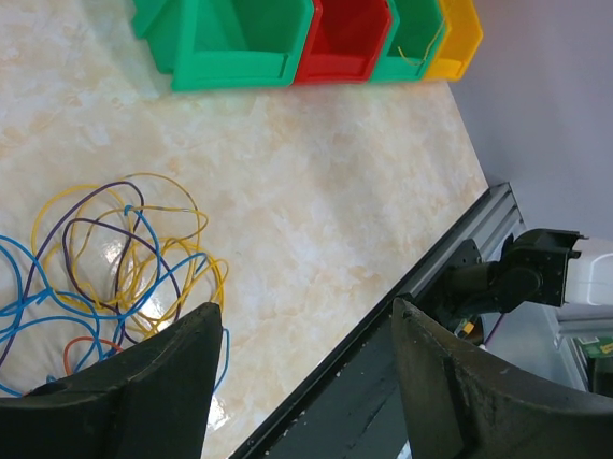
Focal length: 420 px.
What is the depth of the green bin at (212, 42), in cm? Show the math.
True size ≈ 12.4 cm
Opposite edges: (148, 45), (303, 45)
Apparent size = 303 - 148 = 155 px
Depth = focal length × true size / apparent size = 420 × 12.4 / 155 = 33.6 cm
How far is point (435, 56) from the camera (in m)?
0.524
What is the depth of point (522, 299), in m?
0.442
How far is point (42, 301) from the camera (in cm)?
24.6
